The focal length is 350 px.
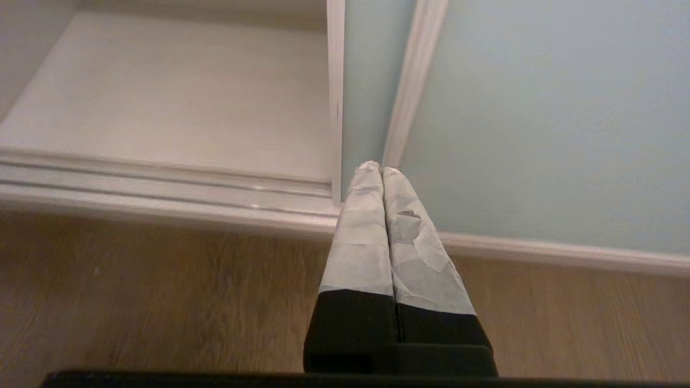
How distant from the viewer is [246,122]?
0.744m

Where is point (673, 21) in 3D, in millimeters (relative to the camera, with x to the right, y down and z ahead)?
(249, -133, 265)

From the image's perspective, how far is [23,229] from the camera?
69.9 centimetres

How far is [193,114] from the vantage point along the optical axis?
74.7 cm

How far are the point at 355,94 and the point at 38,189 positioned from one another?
26.69 inches

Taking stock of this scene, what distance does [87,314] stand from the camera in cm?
63.6

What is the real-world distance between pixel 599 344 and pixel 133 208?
929mm

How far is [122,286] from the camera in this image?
660 millimetres

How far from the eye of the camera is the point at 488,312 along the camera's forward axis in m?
0.666

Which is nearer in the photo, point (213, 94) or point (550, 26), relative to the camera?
point (550, 26)

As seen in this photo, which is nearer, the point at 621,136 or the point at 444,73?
the point at 444,73

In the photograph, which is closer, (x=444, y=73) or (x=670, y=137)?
(x=444, y=73)

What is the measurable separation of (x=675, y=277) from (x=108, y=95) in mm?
1276

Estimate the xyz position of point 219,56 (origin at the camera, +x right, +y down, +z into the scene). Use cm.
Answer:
(-30.2, -33.0, 82.1)

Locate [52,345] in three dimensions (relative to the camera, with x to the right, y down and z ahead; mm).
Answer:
(-522, 265, 613)

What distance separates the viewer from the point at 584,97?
0.334 meters

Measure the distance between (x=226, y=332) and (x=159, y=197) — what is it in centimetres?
28.7

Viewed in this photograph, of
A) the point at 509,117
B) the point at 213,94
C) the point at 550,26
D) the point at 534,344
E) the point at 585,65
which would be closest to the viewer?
the point at 550,26

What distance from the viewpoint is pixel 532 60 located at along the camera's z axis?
0.975 feet

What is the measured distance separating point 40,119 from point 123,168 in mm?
229

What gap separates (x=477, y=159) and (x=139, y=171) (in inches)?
24.82

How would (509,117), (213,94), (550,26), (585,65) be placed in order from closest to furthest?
(550,26) < (585,65) < (509,117) < (213,94)

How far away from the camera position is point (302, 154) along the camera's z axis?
715 mm
